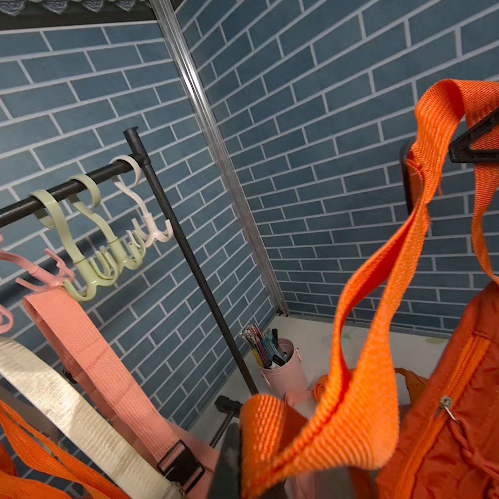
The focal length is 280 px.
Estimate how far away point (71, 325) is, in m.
0.350
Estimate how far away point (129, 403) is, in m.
0.374
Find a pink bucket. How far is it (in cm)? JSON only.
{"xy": [285, 378], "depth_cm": 60.0}
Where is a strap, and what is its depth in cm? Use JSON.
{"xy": [271, 428], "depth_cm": 8.5}
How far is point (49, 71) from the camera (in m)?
0.513
